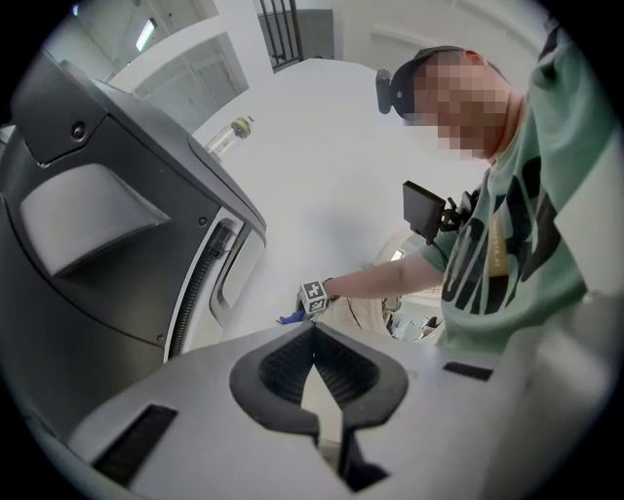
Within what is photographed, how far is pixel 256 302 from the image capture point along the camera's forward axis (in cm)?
65.6

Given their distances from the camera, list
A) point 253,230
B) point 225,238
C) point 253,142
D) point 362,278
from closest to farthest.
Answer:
point 225,238 < point 253,230 < point 362,278 < point 253,142

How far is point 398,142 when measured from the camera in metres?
0.768

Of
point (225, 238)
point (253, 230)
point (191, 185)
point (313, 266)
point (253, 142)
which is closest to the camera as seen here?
point (191, 185)

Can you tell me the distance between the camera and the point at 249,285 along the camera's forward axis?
675 mm

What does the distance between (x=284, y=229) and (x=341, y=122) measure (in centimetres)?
88.8

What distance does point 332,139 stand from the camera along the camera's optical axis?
813 mm

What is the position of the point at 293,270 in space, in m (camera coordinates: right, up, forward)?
(-0.085, -0.097, 0.671)

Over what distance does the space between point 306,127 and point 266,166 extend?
1.406 feet

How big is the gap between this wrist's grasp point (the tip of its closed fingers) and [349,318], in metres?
0.535

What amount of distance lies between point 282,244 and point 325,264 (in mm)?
227

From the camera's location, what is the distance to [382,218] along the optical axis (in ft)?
2.205

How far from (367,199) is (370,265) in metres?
0.331

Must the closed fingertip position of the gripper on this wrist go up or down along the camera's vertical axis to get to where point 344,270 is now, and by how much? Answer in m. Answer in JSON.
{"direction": "down", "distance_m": 0.045}

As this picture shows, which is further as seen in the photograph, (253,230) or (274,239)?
(274,239)

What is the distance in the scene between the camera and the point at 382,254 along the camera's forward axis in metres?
0.624

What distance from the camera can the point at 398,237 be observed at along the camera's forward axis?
2.045ft

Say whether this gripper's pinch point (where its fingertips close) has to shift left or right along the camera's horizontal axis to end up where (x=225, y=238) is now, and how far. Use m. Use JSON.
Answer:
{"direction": "left", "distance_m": 0.171}

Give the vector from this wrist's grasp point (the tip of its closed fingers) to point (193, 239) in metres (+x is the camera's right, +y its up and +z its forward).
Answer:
(-0.188, 0.068, 0.077)

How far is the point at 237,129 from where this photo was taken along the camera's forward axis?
1.061ft

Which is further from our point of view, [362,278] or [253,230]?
[362,278]

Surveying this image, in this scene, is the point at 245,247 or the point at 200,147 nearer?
the point at 200,147

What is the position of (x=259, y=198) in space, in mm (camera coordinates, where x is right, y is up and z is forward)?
(-292, 281, 770)

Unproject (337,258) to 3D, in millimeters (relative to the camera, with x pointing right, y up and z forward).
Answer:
(116, -42, 659)

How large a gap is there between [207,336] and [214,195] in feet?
1.218

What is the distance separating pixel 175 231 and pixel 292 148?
0.913 metres

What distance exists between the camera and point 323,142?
814 mm
